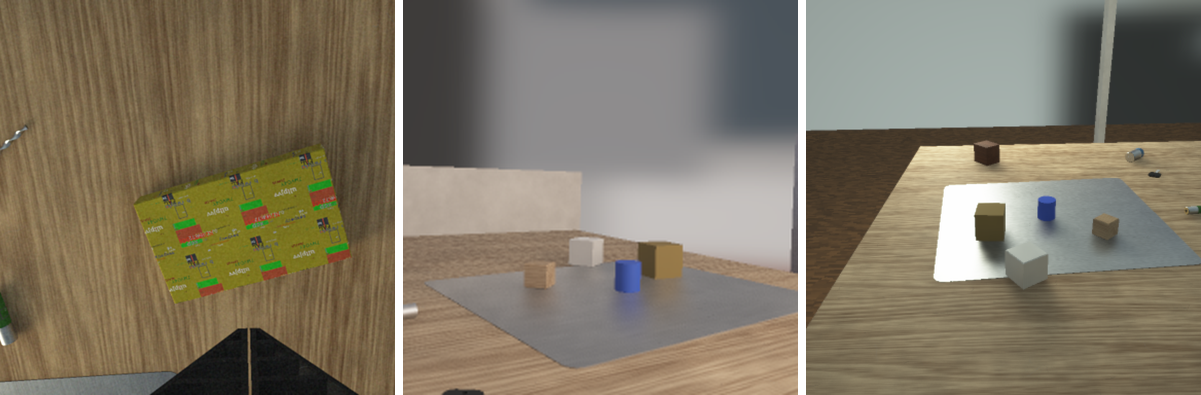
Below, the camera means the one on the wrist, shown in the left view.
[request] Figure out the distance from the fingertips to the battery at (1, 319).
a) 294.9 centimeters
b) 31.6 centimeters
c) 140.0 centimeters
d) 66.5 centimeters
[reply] b
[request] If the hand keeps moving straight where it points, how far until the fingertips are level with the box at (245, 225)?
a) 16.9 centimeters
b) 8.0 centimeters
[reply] a
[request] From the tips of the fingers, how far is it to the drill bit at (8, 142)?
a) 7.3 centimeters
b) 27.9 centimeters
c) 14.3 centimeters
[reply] b
